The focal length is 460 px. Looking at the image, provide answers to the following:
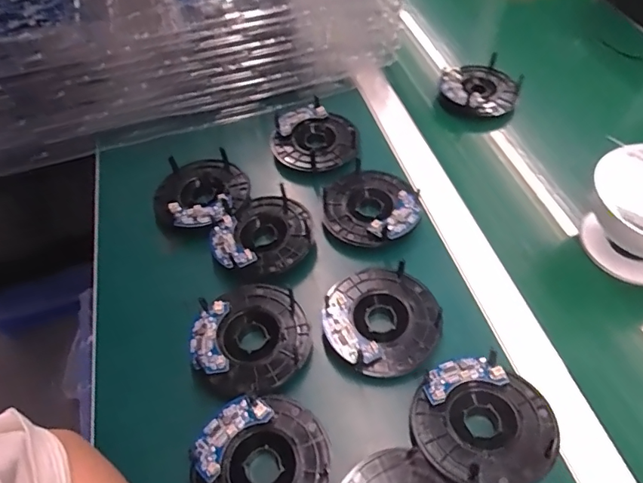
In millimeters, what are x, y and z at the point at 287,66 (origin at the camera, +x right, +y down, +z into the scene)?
(-43, -218, 575)

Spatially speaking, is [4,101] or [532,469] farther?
[4,101]

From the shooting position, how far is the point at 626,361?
457mm

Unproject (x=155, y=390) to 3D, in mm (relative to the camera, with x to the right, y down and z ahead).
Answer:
(-141, 127, 396)

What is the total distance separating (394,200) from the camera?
0.48 m

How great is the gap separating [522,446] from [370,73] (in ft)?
1.58

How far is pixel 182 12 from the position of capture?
0.52m

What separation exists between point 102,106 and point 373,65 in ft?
1.12

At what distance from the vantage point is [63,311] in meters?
1.18

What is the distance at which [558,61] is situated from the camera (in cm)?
82.6

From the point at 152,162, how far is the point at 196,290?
0.22 metres

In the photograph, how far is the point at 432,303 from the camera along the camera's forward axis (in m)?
0.41

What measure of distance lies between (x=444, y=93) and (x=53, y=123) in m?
0.47

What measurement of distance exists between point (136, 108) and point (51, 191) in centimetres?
77.7

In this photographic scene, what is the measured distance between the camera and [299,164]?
20.75 inches

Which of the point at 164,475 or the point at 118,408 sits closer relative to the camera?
the point at 164,475

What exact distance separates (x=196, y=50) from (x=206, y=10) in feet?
0.16

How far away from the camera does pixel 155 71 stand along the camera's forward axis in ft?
1.72

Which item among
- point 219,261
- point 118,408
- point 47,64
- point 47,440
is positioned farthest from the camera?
point 47,64

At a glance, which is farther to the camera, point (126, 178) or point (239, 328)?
point (126, 178)

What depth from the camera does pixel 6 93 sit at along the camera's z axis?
0.51 meters

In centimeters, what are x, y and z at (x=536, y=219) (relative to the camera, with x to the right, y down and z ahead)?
(24.9, -2.6, 53.8)

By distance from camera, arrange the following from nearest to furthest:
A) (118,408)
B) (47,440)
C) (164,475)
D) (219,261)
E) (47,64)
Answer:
(47,440) → (164,475) → (118,408) → (219,261) → (47,64)
